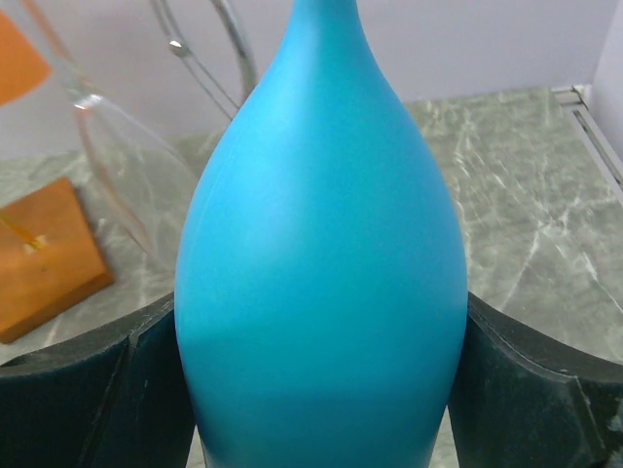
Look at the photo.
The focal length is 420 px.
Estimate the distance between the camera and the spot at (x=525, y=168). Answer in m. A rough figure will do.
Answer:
0.47 m
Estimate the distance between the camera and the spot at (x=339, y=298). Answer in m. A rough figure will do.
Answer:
0.08 m
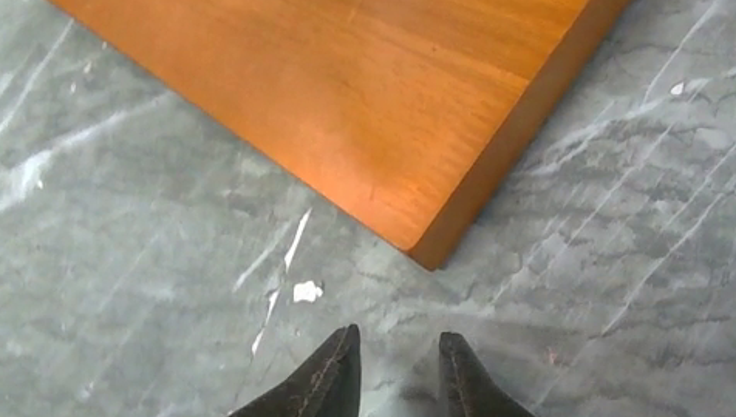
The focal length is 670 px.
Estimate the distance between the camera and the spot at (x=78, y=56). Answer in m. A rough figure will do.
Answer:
0.25 m
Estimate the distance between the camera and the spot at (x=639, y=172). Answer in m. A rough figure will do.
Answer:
0.15 m
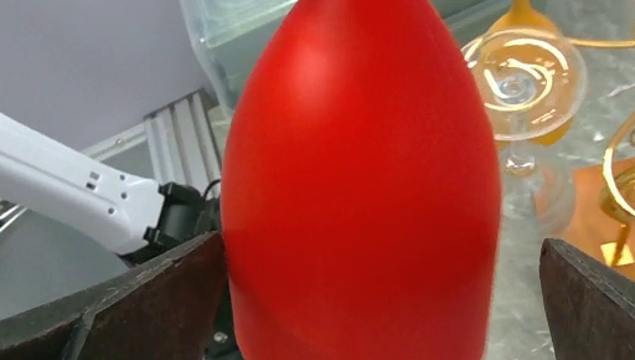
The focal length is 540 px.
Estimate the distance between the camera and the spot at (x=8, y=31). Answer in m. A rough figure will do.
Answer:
0.69 m
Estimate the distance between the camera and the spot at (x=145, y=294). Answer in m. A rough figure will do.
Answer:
0.11 m
